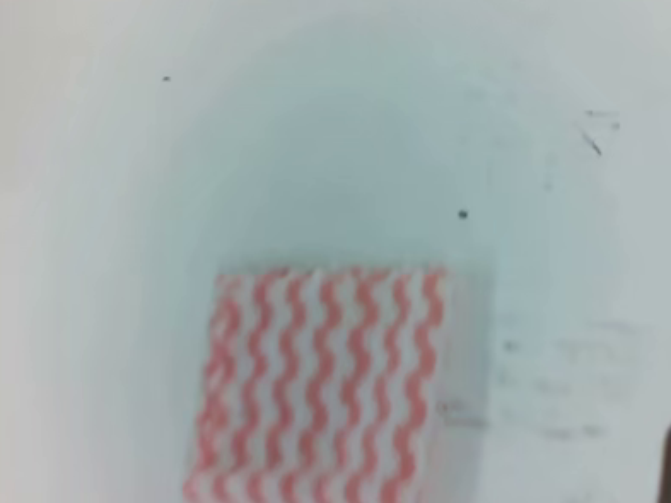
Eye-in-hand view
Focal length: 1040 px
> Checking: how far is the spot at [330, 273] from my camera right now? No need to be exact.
425 mm
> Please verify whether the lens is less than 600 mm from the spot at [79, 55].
yes
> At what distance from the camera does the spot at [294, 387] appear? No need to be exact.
409 mm
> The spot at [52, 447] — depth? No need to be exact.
433 mm
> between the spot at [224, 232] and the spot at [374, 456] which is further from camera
the spot at [224, 232]
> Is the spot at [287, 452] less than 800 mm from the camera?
yes
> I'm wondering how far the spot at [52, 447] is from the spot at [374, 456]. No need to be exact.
140 mm
